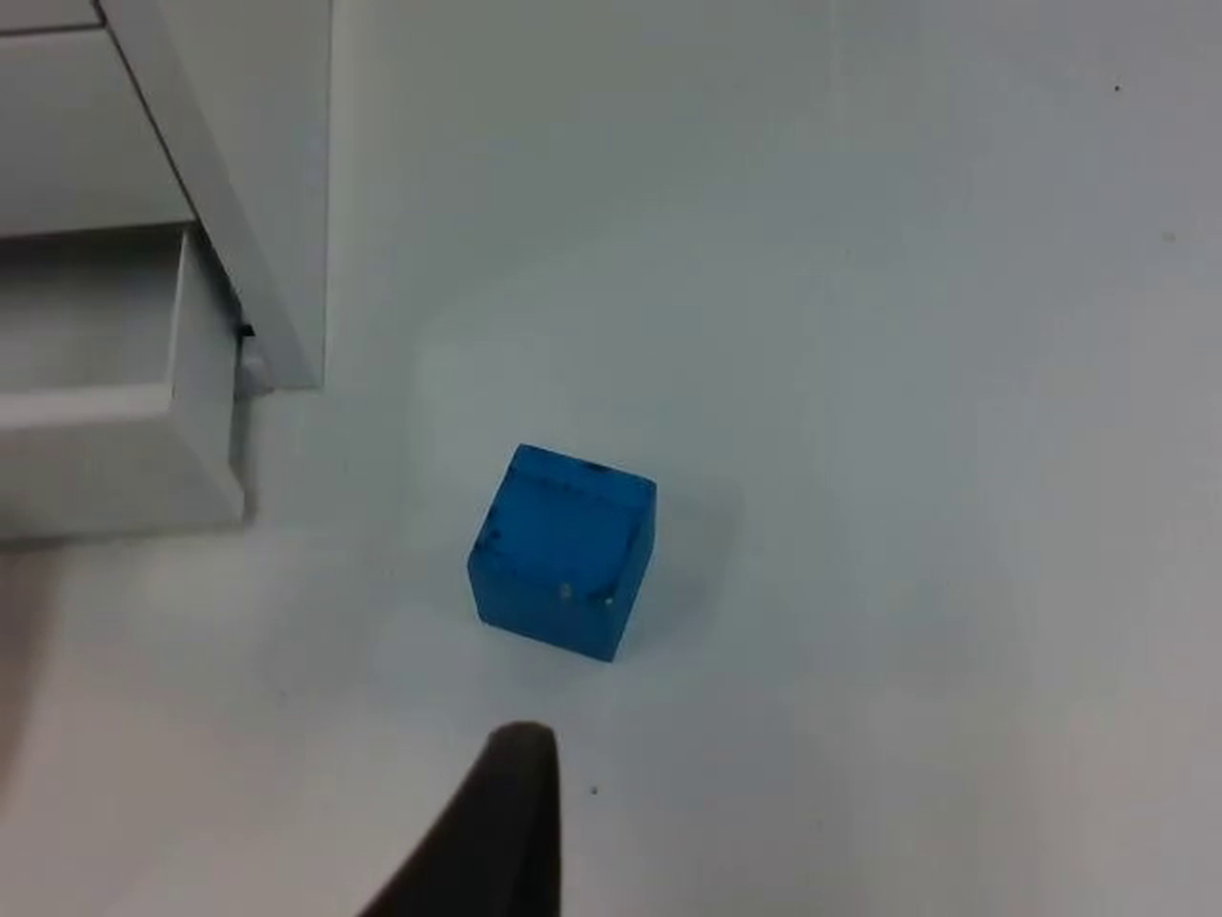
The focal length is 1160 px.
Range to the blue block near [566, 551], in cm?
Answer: 37.5 centimetres
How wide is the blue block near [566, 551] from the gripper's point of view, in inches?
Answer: 2.4 inches
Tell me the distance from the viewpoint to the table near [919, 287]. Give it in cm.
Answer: 49.5 centimetres
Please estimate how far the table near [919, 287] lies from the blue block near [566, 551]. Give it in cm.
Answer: 21.6 centimetres
